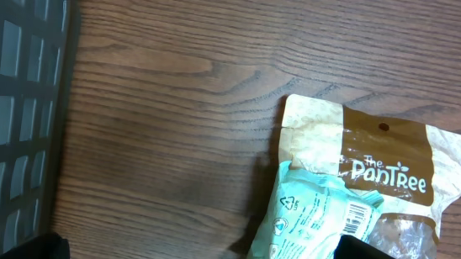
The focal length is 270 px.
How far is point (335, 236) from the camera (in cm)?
18.5
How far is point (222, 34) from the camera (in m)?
0.222
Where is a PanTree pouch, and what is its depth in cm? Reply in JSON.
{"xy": [393, 155], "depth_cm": 19.6}
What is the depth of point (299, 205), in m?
0.179
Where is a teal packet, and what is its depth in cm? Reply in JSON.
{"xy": [316, 211], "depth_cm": 18.0}
